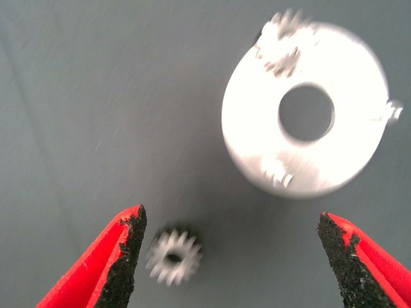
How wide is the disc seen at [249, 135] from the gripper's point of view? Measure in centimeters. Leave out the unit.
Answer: 13.4
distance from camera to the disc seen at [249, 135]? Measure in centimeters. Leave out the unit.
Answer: 20.2
